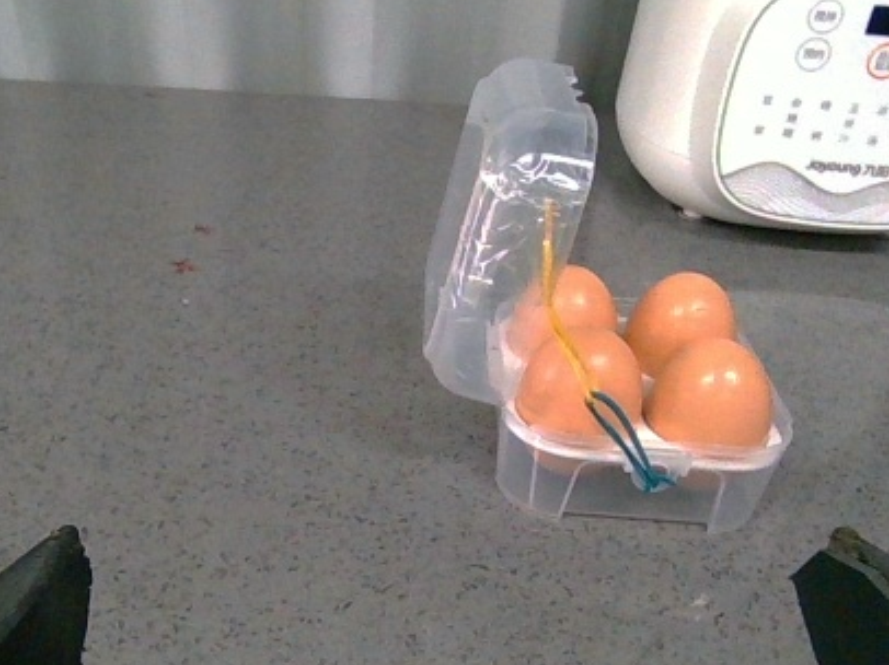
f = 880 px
Q1. How far to the side of the end effector does the egg at (710, 397) lie?
A. left 104 millimetres
B. right 104 millimetres
A1. B.

